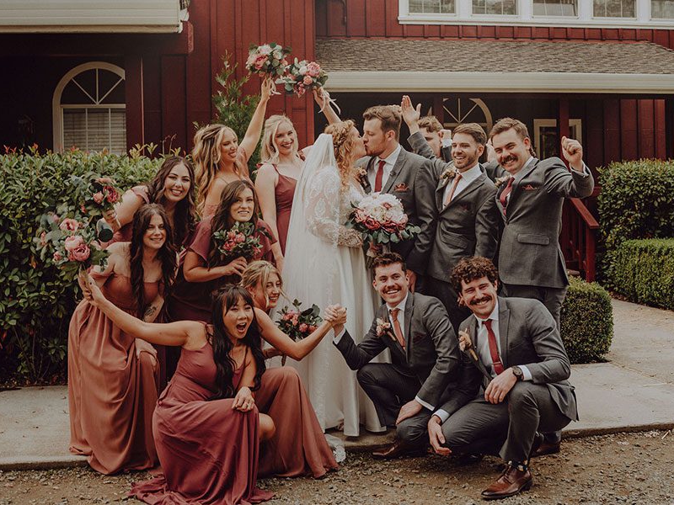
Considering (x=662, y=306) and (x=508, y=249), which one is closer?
(x=508, y=249)

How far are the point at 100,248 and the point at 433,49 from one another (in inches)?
431

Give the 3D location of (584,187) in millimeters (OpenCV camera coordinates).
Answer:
(1576, -416, 4865)

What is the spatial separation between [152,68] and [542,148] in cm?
811

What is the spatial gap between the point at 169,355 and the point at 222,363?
131 cm

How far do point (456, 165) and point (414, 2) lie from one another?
10.4m

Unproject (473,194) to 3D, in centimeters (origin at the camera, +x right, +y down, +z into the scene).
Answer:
(96, -41, 537)

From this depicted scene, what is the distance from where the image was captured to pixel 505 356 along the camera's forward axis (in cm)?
461

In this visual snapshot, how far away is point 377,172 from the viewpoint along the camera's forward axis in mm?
5766

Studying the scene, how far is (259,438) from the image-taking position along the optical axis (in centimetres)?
443

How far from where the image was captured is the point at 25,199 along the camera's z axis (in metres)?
6.55

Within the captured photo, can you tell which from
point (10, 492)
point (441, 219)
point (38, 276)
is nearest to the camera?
point (10, 492)

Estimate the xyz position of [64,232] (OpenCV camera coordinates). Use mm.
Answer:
(-1570, -114, 4441)

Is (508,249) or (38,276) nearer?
(508,249)

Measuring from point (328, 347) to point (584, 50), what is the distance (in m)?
11.6

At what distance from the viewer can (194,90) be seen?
11.8m

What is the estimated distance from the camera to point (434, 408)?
4.77 m

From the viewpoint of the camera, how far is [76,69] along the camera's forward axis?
11.9 metres

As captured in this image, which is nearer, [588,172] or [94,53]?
[588,172]

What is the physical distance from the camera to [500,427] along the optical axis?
4.55 metres

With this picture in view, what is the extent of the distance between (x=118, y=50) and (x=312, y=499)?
7361mm

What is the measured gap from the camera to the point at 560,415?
14.8 feet

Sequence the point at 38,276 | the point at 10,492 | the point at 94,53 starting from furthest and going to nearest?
the point at 94,53, the point at 38,276, the point at 10,492
